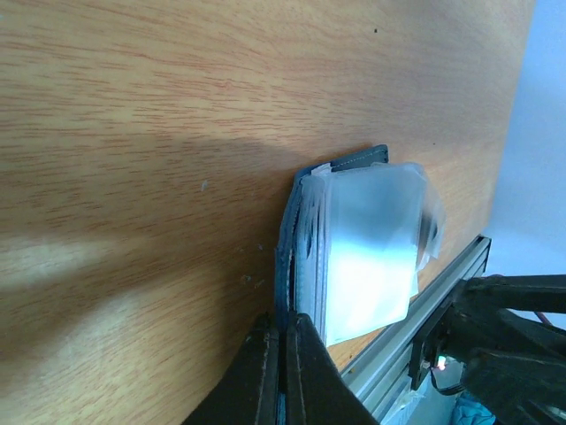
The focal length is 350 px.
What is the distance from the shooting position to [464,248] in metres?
0.50

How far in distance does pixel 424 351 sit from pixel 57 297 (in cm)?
37.5

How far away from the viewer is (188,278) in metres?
0.12

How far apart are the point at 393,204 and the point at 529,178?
562mm

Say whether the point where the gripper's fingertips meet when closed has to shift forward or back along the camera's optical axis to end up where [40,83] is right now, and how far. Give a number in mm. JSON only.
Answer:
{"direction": "back", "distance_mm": 21}

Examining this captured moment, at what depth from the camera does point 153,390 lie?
11.5 cm

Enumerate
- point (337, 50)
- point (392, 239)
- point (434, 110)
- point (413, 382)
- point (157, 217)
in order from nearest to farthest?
point (157, 217)
point (337, 50)
point (392, 239)
point (434, 110)
point (413, 382)

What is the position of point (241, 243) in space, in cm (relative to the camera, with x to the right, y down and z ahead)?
(-1.5, 1.3, 13.4)

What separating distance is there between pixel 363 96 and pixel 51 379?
0.17 m

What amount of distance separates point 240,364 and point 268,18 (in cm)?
11.1

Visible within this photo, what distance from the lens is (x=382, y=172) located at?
17.0cm

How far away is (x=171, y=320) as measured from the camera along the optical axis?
0.377ft

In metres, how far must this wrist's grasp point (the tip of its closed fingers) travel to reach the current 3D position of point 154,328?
0.04

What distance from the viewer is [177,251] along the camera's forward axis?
111 mm

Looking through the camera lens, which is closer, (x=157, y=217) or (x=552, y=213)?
(x=157, y=217)

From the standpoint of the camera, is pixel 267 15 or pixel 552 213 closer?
pixel 267 15

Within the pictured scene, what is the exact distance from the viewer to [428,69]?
0.25 metres

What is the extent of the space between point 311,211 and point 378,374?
21.8 cm

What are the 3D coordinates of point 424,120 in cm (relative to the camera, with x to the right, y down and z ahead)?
(11.0, -6.8, 26.2)

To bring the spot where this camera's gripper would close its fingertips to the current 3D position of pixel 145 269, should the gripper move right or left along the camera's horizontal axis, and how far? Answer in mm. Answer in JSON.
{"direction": "left", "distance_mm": 41}

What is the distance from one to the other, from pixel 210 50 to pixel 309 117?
5.7 centimetres

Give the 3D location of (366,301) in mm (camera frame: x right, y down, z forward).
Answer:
(44, 47, 178)

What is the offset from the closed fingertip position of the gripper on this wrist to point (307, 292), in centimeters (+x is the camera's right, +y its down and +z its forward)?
(1.1, 0.1, 4.9)

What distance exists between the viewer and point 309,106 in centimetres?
14.9

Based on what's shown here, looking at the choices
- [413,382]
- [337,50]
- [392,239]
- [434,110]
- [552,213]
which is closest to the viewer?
[337,50]

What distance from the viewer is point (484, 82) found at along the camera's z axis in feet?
1.26
